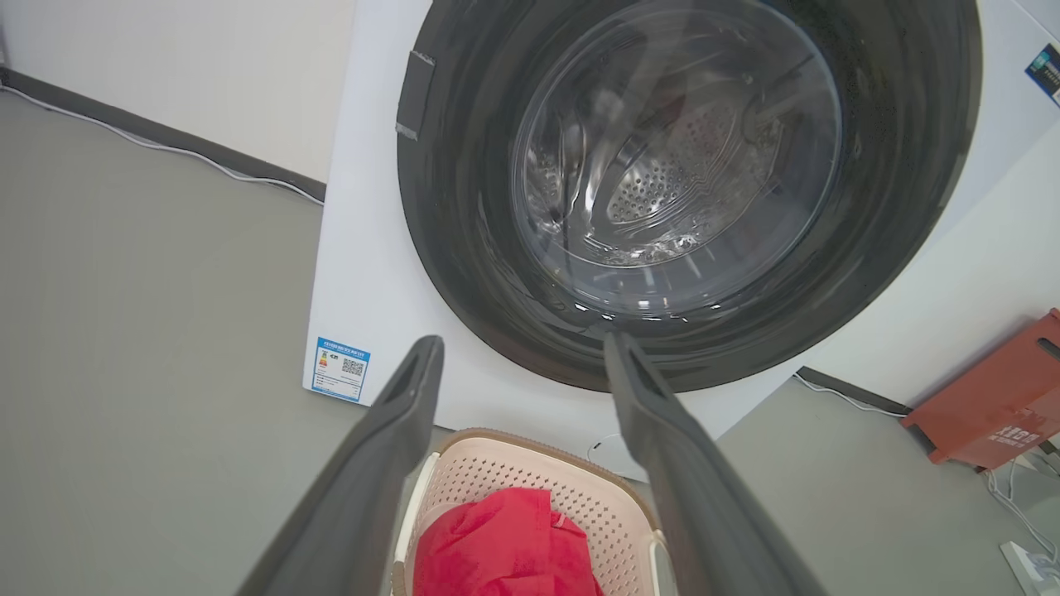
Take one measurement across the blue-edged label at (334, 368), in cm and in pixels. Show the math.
True span ≈ 7.9 cm
Edges: (315, 363), (364, 376)
Span in pixels = √((364 − 315)² + (376 − 363)²) = 51 px
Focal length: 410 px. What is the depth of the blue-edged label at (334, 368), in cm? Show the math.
Depth = focal length × true span ÷ span in pixels = 410 × 7.9 ÷ 51 = 63.5 cm
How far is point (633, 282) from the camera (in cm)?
50.9
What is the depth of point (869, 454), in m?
1.247
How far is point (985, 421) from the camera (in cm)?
133.8
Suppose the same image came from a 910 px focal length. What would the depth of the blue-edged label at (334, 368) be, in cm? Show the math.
Depth = focal length × true span ÷ span in pixels = 910 × 7.9 ÷ 51 = 141.0 cm
